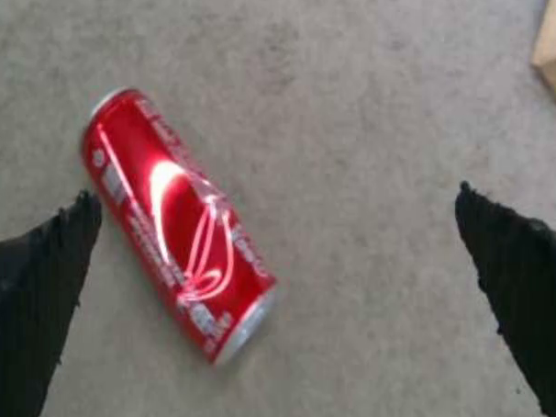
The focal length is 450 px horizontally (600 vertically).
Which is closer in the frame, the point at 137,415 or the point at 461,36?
the point at 137,415

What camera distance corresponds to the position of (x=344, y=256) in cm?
34.2

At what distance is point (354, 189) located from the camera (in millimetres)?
361

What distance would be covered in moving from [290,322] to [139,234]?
0.117 m

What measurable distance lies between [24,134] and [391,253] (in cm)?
28.5

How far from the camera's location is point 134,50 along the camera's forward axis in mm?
357

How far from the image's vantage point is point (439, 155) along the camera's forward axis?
1.270ft

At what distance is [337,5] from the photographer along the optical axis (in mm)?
413

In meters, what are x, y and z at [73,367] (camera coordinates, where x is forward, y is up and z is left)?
(0.279, -0.077, 0.132)

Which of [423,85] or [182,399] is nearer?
[182,399]

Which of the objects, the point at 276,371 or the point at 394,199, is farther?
the point at 394,199

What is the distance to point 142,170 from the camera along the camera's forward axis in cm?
27.6

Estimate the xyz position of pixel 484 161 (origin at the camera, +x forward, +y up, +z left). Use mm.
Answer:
(395, 30, -176)

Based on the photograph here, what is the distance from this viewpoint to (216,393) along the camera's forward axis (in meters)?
0.295

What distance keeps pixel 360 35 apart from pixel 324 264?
16.9 cm

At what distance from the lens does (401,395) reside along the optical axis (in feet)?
1.052

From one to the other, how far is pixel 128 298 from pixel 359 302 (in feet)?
0.544

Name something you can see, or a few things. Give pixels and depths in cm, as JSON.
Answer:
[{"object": "red soda can", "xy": [177, 220], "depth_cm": 27.2}]
